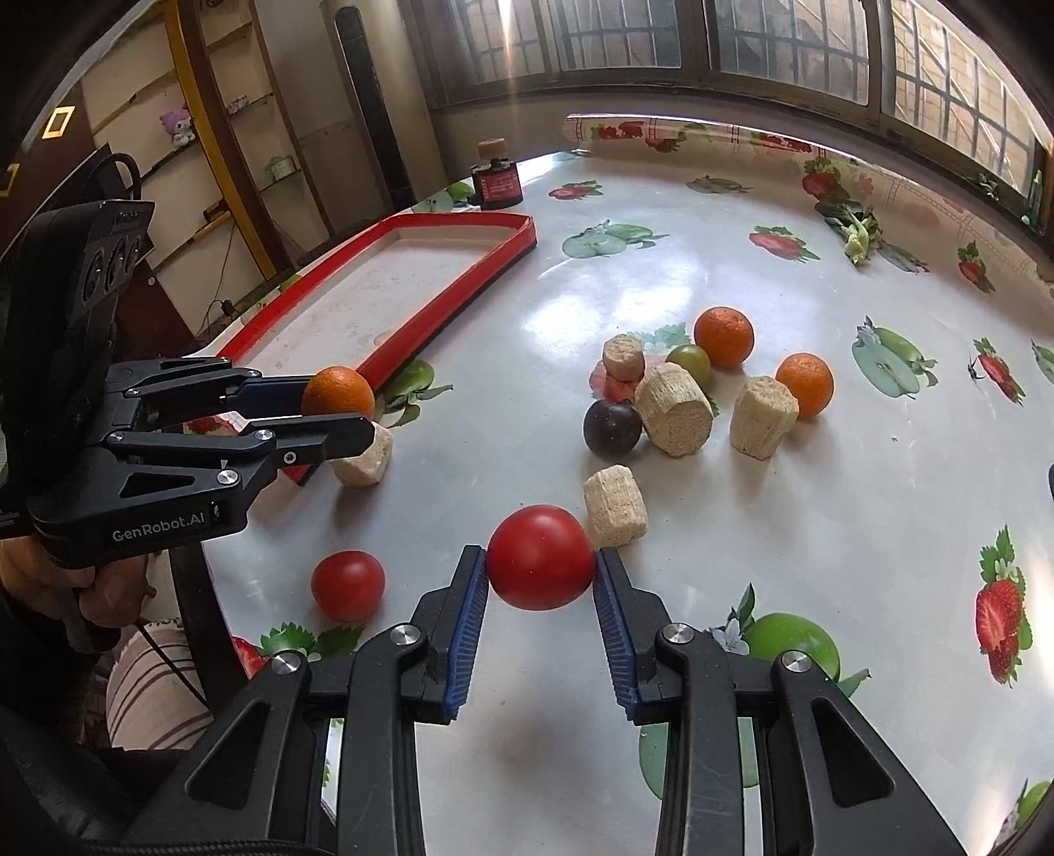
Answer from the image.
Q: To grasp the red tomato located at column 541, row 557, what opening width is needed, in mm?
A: 31mm
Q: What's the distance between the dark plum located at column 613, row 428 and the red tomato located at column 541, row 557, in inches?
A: 3.5in
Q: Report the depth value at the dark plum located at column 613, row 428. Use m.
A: 0.180m
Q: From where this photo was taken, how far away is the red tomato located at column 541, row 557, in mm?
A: 107mm
